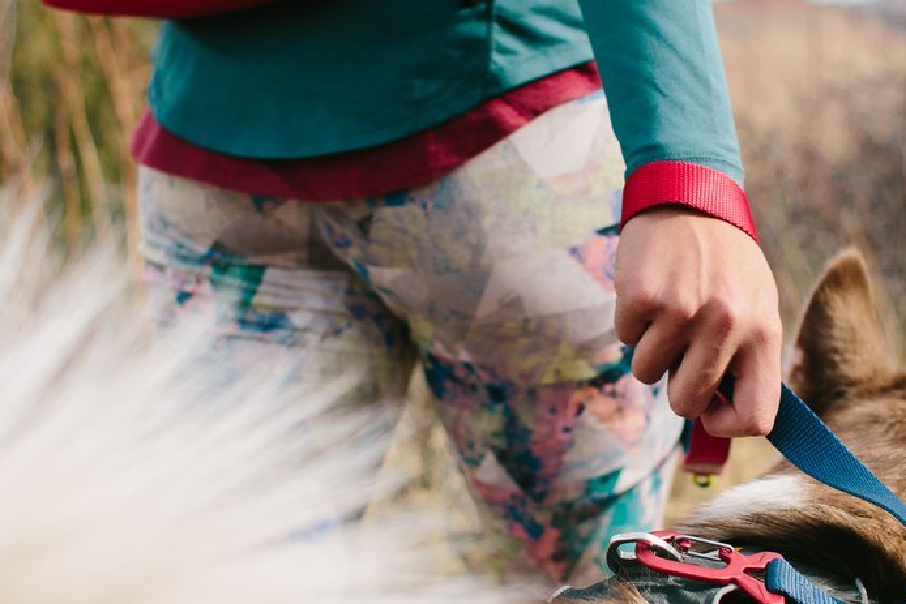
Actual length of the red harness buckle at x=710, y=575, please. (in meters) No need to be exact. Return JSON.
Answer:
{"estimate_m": 0.09}
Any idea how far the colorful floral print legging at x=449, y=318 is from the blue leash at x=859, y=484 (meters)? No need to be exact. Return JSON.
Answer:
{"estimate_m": 0.30}
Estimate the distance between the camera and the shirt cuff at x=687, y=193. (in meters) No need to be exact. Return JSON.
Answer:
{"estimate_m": 0.98}
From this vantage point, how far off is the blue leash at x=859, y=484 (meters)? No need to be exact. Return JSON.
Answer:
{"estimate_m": 1.05}
